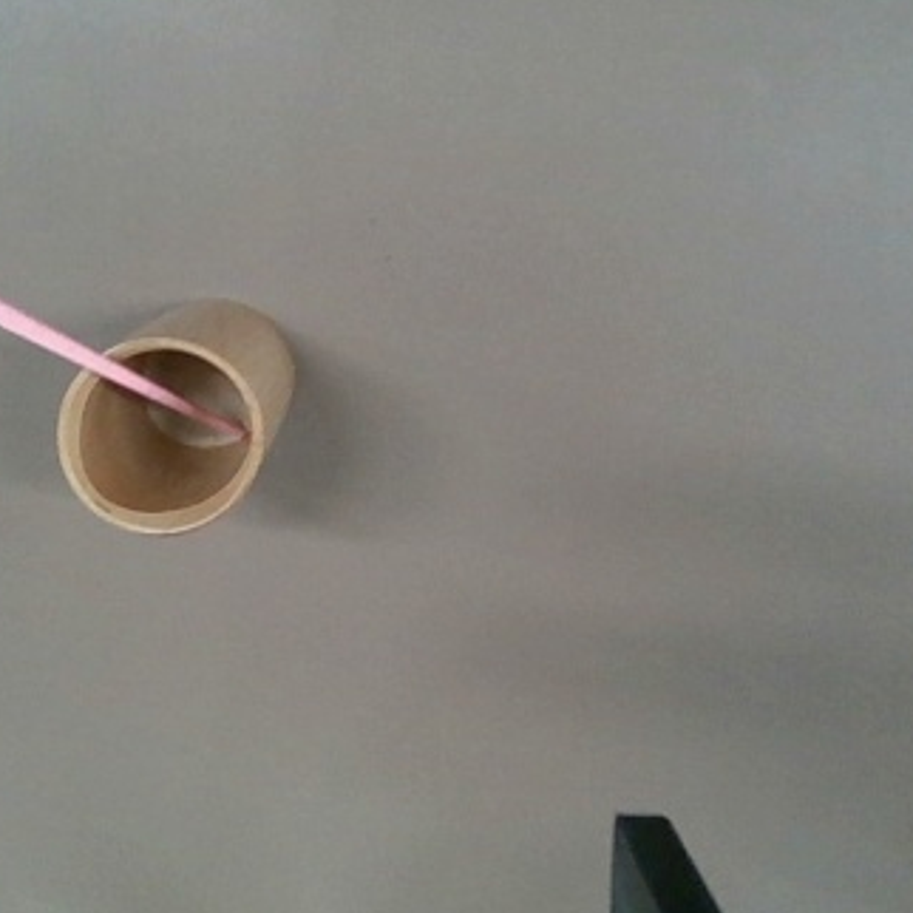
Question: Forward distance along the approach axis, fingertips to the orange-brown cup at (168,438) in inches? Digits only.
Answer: 15.0

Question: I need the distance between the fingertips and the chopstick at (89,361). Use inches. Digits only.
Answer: 10.7

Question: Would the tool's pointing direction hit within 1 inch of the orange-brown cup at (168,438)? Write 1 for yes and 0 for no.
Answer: 0

